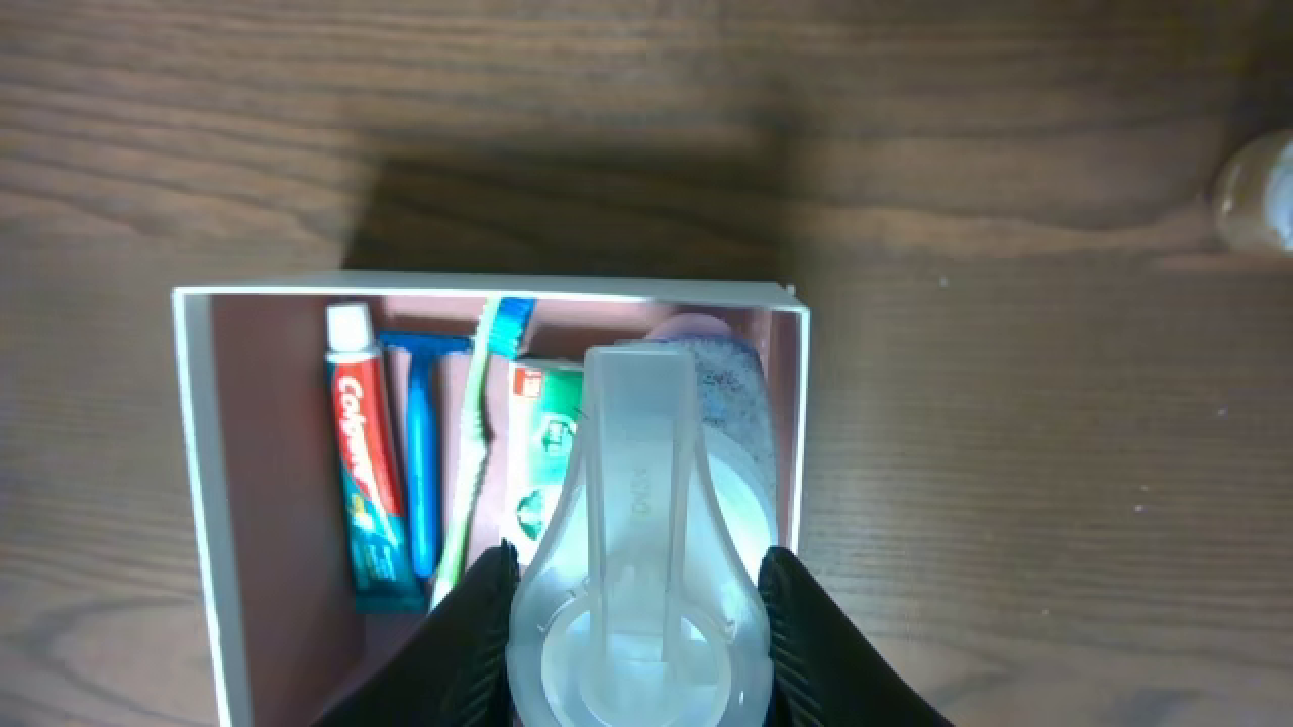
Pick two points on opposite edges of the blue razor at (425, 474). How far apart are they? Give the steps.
Physical span ≈ 11.1 cm
Opposite edges: (425, 334), (425, 576)
Apparent span = 576 - 334 = 242 px
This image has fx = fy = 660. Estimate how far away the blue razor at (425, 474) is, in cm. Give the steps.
Distance from the camera = focal length · physical span / apparent span = 660 · 11.1 / 242 = 30.3 cm
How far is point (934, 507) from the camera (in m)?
0.279
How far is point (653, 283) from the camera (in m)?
0.253
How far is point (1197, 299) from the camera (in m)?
0.252
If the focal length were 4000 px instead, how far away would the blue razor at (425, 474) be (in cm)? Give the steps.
Distance from the camera = focal length · physical span / apparent span = 4000 · 11.1 / 242 = 183.5 cm
